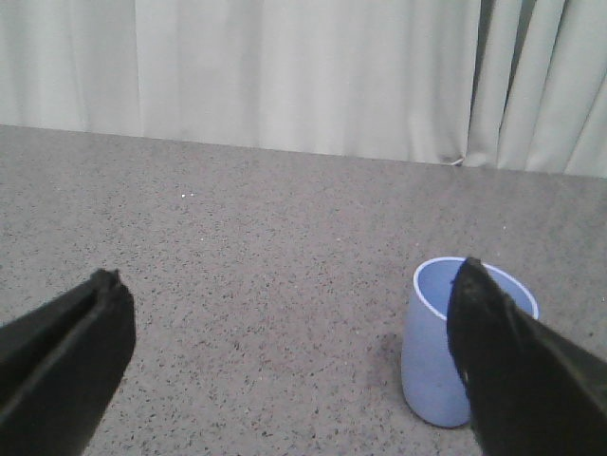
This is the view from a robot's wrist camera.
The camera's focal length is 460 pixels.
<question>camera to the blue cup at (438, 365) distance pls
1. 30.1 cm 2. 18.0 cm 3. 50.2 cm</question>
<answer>1.</answer>
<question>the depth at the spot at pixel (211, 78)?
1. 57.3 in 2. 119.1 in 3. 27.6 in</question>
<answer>3.</answer>
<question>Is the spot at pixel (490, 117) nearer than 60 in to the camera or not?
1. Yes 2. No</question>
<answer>1.</answer>
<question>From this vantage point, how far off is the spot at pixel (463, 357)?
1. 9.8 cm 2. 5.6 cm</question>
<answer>1.</answer>
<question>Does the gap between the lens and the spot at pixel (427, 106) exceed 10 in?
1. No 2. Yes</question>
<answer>2.</answer>
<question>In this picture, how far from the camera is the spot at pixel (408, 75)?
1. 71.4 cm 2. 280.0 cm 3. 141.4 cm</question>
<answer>1.</answer>
